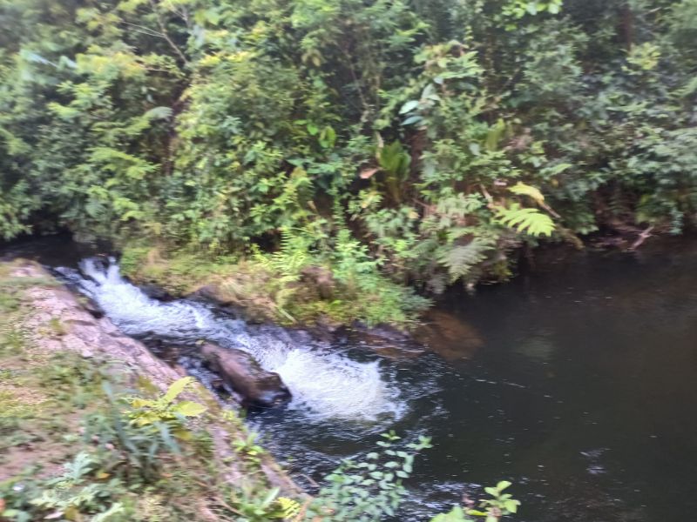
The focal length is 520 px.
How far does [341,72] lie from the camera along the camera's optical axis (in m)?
9.95

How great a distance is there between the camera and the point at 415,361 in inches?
277

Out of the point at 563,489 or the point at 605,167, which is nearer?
the point at 563,489

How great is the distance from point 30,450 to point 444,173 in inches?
271

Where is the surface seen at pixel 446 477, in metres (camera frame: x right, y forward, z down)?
(0.95, 5.00, 2.09)

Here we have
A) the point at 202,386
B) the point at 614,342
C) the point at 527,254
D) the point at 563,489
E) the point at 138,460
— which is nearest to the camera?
the point at 138,460

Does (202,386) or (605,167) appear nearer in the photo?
(202,386)

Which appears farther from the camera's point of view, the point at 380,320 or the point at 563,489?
the point at 380,320

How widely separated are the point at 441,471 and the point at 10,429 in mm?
3691

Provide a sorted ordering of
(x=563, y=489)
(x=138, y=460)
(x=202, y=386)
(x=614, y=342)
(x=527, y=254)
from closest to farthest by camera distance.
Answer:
(x=138, y=460) → (x=563, y=489) → (x=202, y=386) → (x=614, y=342) → (x=527, y=254)

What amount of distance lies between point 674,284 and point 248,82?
7.57 metres

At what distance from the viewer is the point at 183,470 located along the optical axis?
11.8 ft

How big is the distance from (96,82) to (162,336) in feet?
17.9

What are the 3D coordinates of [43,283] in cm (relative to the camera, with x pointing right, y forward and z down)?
(-412, 698, 30)

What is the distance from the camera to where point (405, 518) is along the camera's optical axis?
4.47m

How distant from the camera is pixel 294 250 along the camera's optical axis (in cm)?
850

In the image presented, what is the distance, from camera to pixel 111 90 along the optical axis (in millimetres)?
10227

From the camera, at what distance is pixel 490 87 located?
957 centimetres

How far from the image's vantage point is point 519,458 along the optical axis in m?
5.14

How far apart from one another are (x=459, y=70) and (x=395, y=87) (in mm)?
1260

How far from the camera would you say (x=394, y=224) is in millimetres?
8664

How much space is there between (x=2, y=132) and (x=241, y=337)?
21.2 ft

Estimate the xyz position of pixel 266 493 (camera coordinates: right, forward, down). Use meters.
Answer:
(-0.60, 3.77, 1.70)
